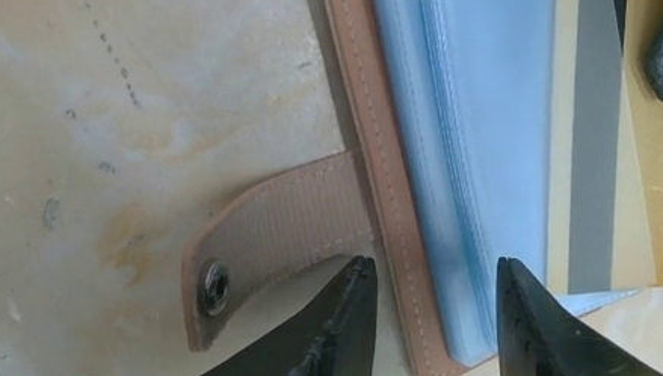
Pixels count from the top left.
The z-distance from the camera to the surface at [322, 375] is 3.4 in.
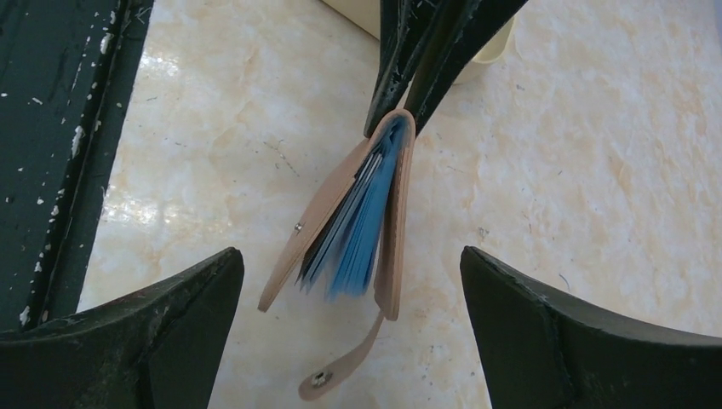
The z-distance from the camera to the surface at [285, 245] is 9.5 in.
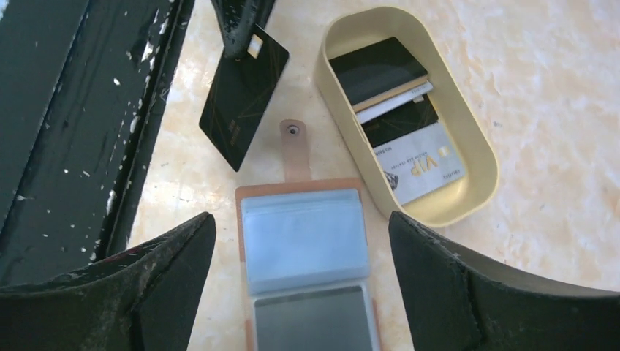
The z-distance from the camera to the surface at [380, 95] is 10.6 in.
